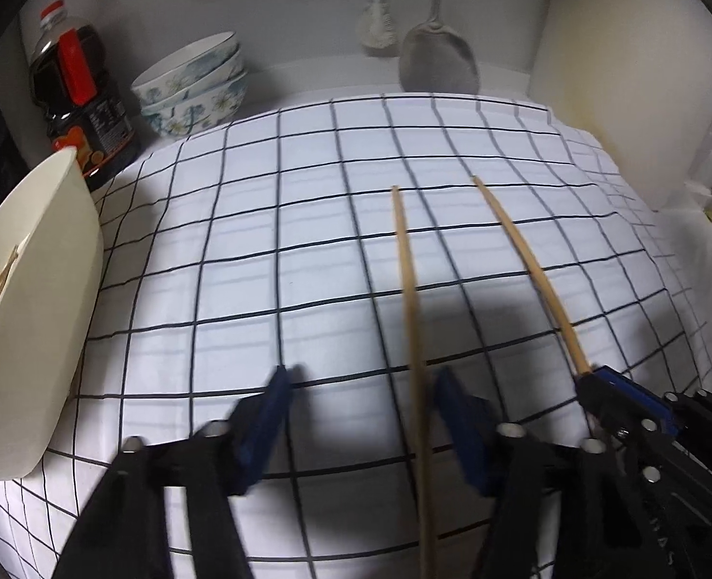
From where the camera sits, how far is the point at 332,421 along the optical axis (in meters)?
0.12

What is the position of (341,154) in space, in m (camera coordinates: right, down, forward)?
(-0.011, -0.104, 0.214)

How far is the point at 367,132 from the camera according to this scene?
0.22 meters

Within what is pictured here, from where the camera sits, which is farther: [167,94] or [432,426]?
[167,94]

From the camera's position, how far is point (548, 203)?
187 millimetres

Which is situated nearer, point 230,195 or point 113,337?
point 113,337

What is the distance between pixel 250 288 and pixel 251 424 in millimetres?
90

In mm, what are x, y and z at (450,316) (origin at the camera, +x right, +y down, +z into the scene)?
(46, 13, 141)

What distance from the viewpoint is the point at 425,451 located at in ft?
0.35

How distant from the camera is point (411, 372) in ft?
0.41

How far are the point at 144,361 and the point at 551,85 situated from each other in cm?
53.8

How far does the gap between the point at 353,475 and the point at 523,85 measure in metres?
0.52

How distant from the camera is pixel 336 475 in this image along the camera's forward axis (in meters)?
0.10

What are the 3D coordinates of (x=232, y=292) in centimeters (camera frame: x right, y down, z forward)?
(-6.7, 0.1, 15.1)

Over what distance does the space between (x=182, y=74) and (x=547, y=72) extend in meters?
0.46

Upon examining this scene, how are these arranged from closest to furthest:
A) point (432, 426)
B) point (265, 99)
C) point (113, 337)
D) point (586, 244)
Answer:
point (432, 426)
point (113, 337)
point (586, 244)
point (265, 99)

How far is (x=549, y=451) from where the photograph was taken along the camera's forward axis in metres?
0.06

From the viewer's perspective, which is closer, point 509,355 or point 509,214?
point 509,355

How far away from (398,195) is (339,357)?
115 mm

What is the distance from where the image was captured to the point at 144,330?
0.453 ft

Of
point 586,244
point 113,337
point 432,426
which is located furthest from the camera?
point 586,244

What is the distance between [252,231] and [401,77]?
0.23 meters

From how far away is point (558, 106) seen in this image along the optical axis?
0.952 ft
